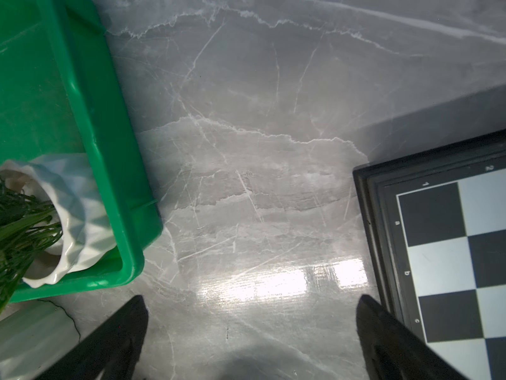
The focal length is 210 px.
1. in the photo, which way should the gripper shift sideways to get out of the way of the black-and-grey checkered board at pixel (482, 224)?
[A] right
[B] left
[B]
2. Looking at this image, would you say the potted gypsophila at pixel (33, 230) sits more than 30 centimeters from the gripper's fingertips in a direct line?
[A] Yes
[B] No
[B]
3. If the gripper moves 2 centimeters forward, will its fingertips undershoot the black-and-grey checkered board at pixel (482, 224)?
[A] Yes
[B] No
[A]
